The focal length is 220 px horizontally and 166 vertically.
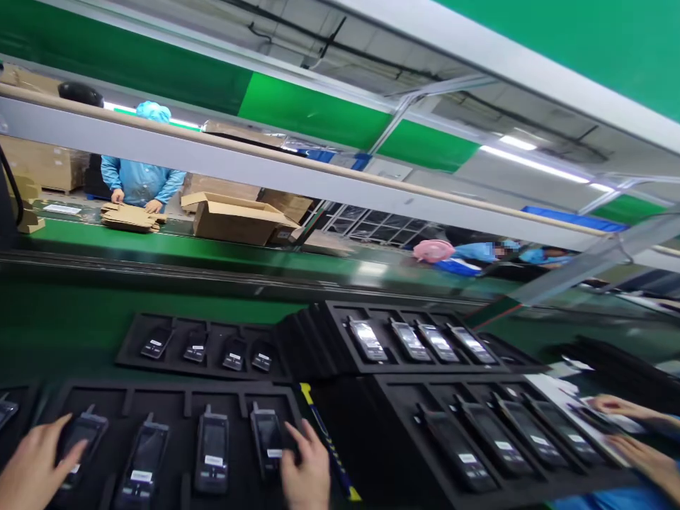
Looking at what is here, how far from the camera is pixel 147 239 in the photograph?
105.6 centimetres

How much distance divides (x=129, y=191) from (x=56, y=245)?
0.71 m

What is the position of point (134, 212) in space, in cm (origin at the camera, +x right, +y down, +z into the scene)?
(-115.4, -36.4, 103.7)

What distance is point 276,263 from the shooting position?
1.77 meters

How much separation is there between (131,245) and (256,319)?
1.01 m

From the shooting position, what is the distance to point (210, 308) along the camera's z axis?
29.66 inches

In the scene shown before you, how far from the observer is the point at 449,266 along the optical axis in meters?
3.36

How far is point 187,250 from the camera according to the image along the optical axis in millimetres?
1280

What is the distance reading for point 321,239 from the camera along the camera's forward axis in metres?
1.88

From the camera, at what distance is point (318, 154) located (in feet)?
3.44

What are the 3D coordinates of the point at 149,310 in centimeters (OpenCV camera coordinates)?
(-56.3, 26.0, 57.8)

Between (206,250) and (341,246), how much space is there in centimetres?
101.9

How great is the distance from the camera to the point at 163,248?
117.7cm

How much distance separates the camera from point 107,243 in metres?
0.92

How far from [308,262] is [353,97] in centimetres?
134.4

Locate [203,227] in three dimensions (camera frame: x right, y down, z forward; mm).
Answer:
(-733, -221, 1226)
